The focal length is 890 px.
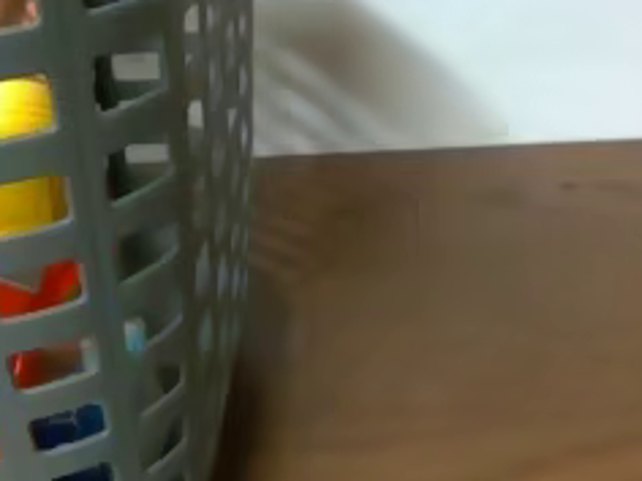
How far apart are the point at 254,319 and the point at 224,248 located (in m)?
0.144

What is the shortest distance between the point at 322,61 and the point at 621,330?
289 mm

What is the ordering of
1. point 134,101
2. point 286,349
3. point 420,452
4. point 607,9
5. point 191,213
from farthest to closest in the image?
1. point 607,9
2. point 286,349
3. point 420,452
4. point 191,213
5. point 134,101

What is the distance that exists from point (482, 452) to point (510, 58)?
330 mm

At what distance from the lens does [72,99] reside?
7.44 inches

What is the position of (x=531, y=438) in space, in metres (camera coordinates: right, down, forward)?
(0.087, 0.082, 0.361)

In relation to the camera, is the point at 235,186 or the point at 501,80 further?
the point at 501,80

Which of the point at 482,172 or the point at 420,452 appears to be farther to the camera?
the point at 482,172

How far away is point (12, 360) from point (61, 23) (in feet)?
0.302

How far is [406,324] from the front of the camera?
440mm

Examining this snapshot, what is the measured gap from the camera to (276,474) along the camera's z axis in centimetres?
35.3

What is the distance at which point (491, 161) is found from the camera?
60.6cm

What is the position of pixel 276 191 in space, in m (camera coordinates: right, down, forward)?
(-0.030, -0.032, 0.590)

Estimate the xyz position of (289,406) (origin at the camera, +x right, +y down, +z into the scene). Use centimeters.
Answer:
(-1.4, 7.4, 39.2)

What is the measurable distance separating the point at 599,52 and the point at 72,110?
0.485 m

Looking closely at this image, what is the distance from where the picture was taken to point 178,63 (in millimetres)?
213

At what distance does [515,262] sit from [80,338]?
0.313m

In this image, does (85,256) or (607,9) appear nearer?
(85,256)

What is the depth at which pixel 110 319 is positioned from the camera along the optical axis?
8.85 inches

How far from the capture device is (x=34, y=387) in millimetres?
226

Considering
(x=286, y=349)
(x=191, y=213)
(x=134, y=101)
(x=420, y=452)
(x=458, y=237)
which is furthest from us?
(x=458, y=237)

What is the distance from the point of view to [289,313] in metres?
0.458

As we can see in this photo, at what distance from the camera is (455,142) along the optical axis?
63.4 cm
